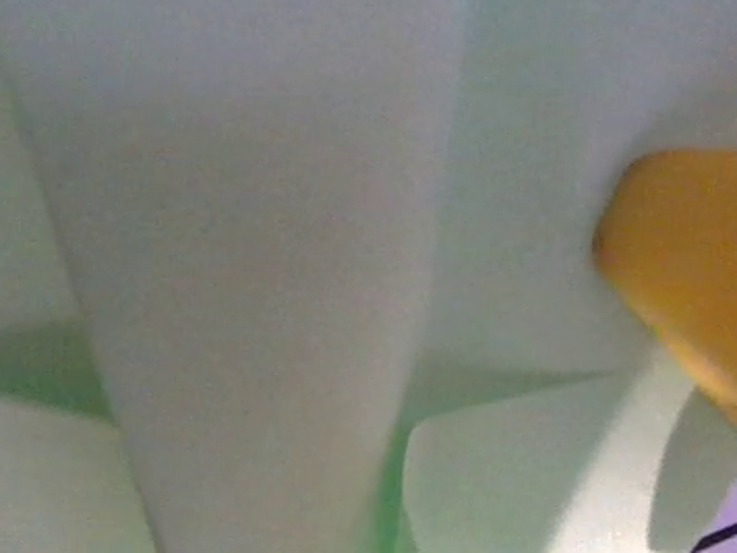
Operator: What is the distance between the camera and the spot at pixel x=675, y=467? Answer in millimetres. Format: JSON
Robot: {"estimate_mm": 114}
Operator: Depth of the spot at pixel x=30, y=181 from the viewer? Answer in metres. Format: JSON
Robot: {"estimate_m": 0.102}
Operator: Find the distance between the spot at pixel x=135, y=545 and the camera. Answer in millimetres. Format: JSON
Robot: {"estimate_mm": 113}
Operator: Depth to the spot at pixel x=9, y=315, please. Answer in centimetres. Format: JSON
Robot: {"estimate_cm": 10.2}
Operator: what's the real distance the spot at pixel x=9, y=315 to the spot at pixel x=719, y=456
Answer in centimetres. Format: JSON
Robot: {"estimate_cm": 10.0}
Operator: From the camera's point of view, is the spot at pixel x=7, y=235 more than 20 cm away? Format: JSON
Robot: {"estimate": false}
